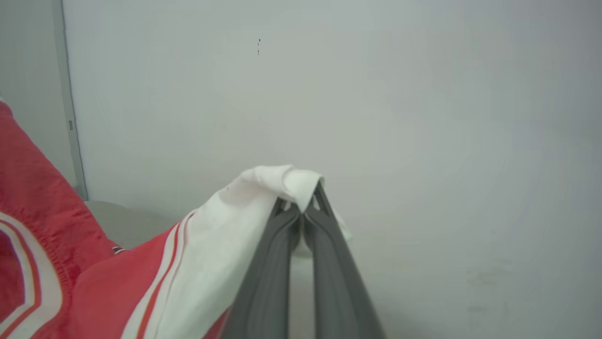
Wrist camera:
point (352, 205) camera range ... 57 cm.
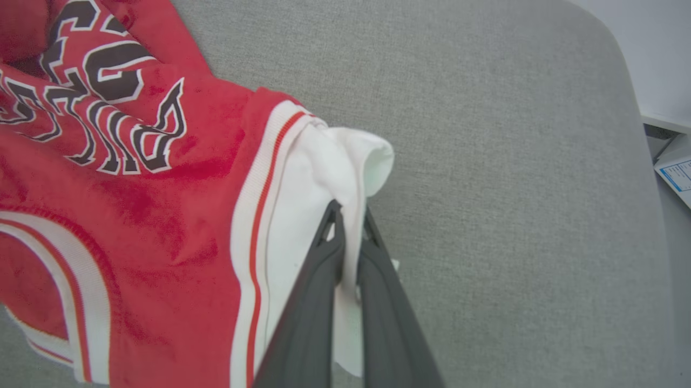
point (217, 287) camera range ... 15 cm.
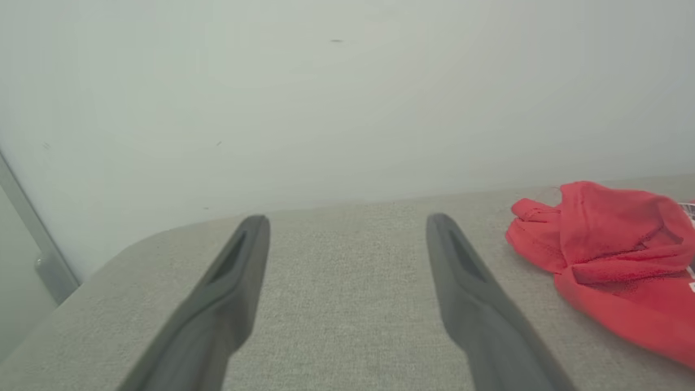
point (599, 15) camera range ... 47 cm.
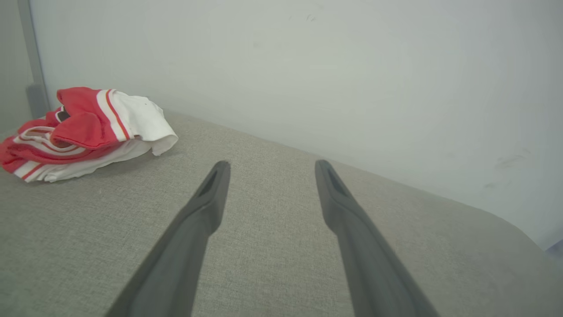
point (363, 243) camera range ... 6 cm.
